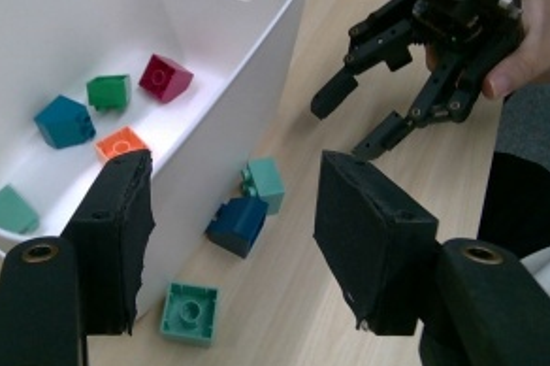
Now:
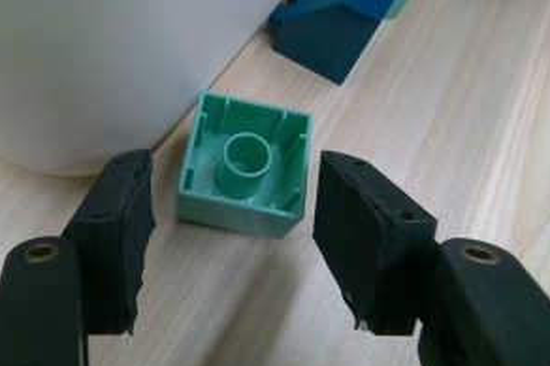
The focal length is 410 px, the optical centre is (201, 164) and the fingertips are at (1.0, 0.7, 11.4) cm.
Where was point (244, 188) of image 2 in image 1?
[189, 328]
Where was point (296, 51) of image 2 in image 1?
[222, 242]
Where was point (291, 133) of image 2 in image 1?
[210, 298]
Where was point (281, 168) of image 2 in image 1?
[209, 313]
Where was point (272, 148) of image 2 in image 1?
[201, 305]
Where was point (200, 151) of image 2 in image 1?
[170, 311]
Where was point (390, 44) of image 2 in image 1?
[274, 230]
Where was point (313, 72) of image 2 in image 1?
[231, 252]
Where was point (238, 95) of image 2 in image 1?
[187, 280]
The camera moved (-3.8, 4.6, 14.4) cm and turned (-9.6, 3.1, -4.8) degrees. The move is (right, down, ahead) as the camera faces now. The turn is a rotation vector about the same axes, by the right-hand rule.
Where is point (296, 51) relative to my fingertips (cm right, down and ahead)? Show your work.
Match in image 1: (222, 242)
Lens distortion: small
Without the rotation = (222, 242) rotated by (9.6, -3.1, 4.8) degrees = (196, 173)
Disparity in y = 173 - 51 = 122 px
Pixels from centre = 173 - 164 = 9 px
Depth = (focal length * move down - pixels from centre * move ahead) / disparity = (410 * 4.6 - 9 * 14.4) / 122 = (1886 - 129.6) / 122 = 1756.4 / 122 = 14.4 cm
Right of the camera = (x - centre x) * depth / focal length = (296 - 201) * 14.4 / 410 = 3.3 cm
Down from the camera = (y - centre y) * depth / focal length = (51 - 164) * 14.4 / 410 = -4.0 cm
From the fingertips = (right, down, depth) - fingertips = (3.3, -4.0, 14.4) - (1.0, 0.7, 11.4) = (2.3, -4.7, 3.0) cm
Would the fingertips close on that exact spot? no
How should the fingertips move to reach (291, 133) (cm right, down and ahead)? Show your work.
Match in image 1: (210, 298)
Lens distortion: small
Without the rotation = (210, 298) rotated by (9.6, -3.1, 4.8) degrees = (180, 225)
Disparity in x = 180 - 291 = -111 px
Pixels from centre = 180 - 201 = -21 px
Depth = (focal length * move right - pixels from centre * move ahead) / disparity = (410 * (-3.8) - (-21) * 14.4) / (-111) = (-1558 - (-302.4)) / (-111) = -1255.6 / (-111) = 11.3 cm
Right of the camera = (x - centre x) * depth / focal length = (291 - 201) * 11.3 / 410 = 2.5 cm
Down from the camera = (y - centre y) * depth / focal length = (133 - 164) * 11.3 / 410 = -0.9 cm
From the fingertips = (right, down, depth) - fingertips = (2.5, -0.9, 11.3) - (1.0, 0.7, 11.4) = (1.5, -1.6, -0.1) cm
Would the fingertips close on that exact spot? maybe
